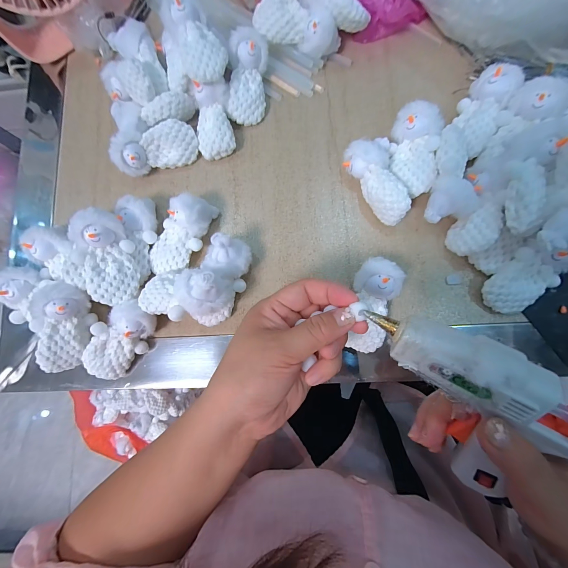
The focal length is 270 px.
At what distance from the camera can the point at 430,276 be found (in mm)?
265

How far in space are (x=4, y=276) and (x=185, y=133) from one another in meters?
0.223

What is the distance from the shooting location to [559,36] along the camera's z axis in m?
0.246

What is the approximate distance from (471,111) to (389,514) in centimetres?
35.1

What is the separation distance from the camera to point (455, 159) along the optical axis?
0.775ft

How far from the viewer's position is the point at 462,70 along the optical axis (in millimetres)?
288

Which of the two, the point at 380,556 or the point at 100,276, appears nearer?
the point at 380,556

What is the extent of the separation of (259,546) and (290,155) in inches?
13.11

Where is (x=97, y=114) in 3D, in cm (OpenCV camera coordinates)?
(-22.2, -20.1, 32.2)

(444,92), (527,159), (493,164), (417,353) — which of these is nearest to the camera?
(417,353)

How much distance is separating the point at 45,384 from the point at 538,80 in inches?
21.32

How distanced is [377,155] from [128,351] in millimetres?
298

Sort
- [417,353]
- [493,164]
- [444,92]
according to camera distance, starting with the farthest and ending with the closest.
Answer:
[444,92], [493,164], [417,353]

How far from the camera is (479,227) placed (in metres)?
0.235

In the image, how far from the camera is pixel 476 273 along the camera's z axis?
0.259 meters

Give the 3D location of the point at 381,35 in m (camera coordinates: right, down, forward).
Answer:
(0.109, -0.279, 0.304)

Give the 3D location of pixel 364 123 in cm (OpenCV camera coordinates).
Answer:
(8.7, -17.3, 29.3)

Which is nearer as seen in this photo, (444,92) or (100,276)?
(100,276)

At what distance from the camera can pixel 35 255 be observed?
0.268 meters

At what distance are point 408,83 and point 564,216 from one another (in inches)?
8.18

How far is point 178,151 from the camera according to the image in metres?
0.287

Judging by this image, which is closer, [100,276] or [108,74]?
[100,276]

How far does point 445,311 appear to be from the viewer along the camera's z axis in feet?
0.844
